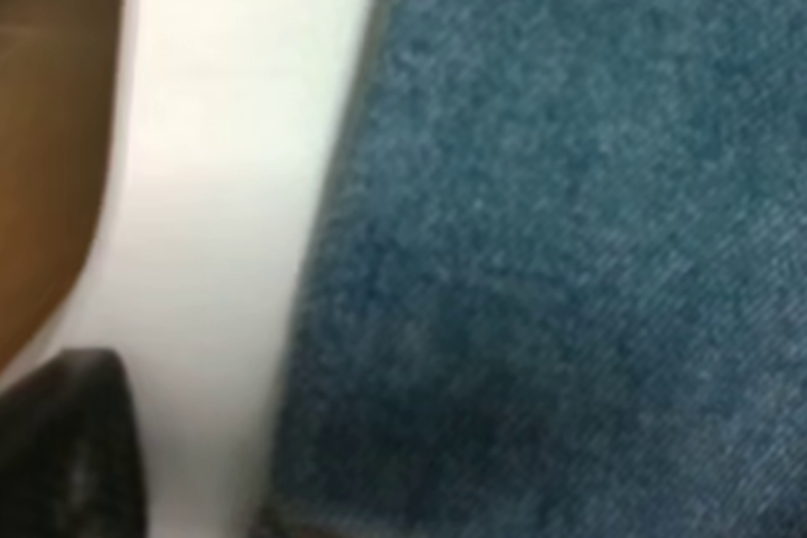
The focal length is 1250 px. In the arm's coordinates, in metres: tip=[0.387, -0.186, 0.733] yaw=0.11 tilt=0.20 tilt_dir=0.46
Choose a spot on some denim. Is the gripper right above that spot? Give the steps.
Denim: pixel (793, 121)
Where the gripper would land: (591, 393)
Offset right in the image ≈ 0.020 m
Offset up in the image ≈ 0.028 m
Image right, in the arm's axes = (cos(yaw), sin(yaw)) = (cos(0.11), sin(0.11)) = (0.994, 0.110)
Image up, in the arm's axes = (-sin(yaw), cos(yaw)) = (-0.110, 0.994)
Move = offset right × image right + offset up × image up = 0.020 × (0.994, 0.110) + 0.028 × (-0.110, 0.994) = (0.017, 0.030) m
Target = tip + move = (0.387, -0.186) + (0.017, 0.030) = (0.404, -0.156) m
Distance to move = √(0.017² + 0.030²) = 0.034 m
Lined up (within 0.02 m)? 0.034 ≥ 0.02, so no
